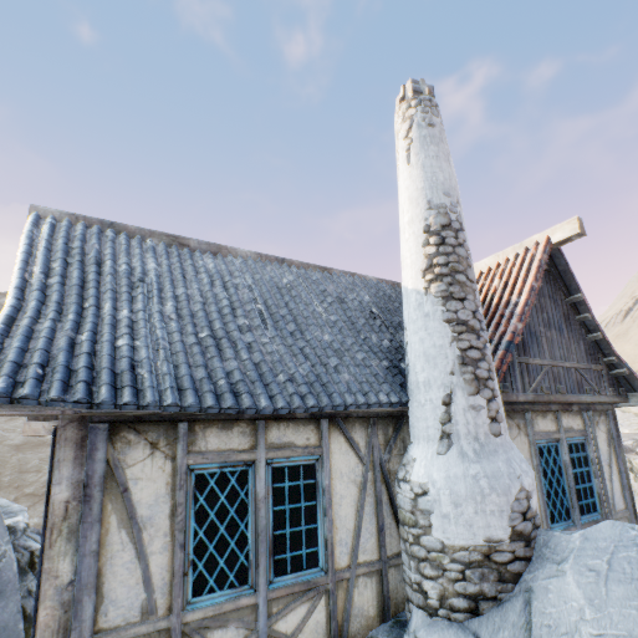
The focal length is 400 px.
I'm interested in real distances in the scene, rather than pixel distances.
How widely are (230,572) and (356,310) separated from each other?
4525 mm

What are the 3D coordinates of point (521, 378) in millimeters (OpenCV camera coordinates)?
(3160, 941, 6058)

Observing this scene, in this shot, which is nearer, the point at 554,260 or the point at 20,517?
the point at 20,517

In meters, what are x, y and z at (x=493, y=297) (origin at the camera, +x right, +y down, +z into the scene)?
(3.17, -0.37, 7.17)

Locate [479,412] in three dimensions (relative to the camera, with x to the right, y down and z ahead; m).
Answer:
(1.93, 1.13, 4.67)

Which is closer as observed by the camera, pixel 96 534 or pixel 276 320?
pixel 96 534

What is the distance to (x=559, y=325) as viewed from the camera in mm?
7052

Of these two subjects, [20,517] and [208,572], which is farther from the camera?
[20,517]

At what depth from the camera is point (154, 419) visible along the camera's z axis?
4.00 meters

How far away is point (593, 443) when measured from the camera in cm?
692

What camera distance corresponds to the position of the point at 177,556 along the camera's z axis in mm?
3752

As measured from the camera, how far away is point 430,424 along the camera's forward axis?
4803mm

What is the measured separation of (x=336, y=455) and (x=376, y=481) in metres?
0.69

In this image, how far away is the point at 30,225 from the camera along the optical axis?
5511 millimetres

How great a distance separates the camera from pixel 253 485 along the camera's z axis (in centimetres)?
434

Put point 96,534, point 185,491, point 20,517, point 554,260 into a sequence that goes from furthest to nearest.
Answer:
point 554,260
point 20,517
point 185,491
point 96,534

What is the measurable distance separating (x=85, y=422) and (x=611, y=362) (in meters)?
8.58

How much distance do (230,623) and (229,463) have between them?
1.55 m

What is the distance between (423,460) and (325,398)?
4.67 feet

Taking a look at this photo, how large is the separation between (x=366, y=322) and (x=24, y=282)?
476cm

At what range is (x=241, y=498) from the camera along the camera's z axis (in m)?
4.25

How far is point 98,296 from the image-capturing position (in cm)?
481

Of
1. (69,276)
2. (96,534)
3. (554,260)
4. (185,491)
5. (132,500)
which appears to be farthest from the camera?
(554,260)
